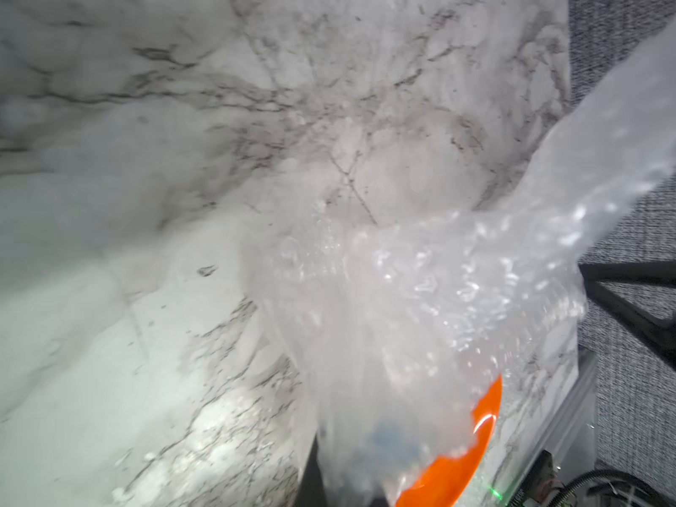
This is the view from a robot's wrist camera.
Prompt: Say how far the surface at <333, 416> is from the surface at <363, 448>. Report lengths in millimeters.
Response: Estimated: 14 millimeters.

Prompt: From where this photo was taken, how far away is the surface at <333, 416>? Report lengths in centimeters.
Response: Approximately 8.8 centimeters.

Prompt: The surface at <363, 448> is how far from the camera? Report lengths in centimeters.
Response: That's 7.7 centimeters.

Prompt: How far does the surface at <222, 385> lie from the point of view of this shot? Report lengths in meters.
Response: It's roughly 0.151 meters from the lens.

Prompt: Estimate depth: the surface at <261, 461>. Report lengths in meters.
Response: 0.168 meters from the camera.

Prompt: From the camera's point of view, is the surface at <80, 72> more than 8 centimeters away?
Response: yep

